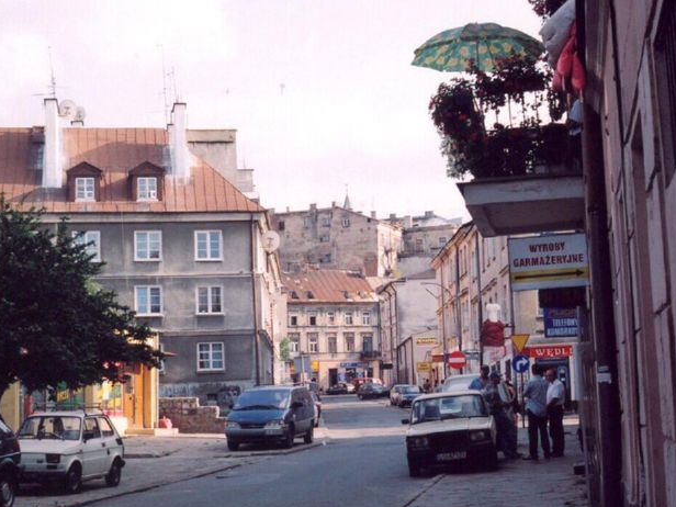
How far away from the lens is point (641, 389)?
8.32 m

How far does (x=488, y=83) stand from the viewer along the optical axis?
45.6 feet

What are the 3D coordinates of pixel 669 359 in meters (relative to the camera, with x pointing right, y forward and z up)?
(1.76, 6.14, -0.56)

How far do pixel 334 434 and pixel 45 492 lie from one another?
71.2 ft

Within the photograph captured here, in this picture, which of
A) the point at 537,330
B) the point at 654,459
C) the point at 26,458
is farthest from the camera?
the point at 537,330

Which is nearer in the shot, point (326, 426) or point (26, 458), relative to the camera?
point (26, 458)

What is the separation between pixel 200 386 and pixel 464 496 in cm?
3619

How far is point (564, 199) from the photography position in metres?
13.8

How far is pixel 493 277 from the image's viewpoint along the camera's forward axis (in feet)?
171

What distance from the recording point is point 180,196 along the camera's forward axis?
170 ft

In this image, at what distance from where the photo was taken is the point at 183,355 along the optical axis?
51672mm

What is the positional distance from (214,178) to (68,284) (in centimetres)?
3153

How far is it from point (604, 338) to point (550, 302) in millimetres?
5120

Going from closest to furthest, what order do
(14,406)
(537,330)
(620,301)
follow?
1. (620,301)
2. (14,406)
3. (537,330)

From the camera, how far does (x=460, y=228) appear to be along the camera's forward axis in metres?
59.6

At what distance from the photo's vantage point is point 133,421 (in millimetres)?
42020

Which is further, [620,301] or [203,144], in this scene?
[203,144]

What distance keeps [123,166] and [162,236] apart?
3919mm

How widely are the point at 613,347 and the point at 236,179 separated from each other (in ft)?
157

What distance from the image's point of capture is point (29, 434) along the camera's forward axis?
20.1 meters

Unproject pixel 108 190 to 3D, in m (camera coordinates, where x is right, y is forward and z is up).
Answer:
(-10.32, 51.81, 2.83)

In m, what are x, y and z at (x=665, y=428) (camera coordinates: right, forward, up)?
(1.94, 6.82, -1.03)

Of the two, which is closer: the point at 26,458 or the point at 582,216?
the point at 582,216
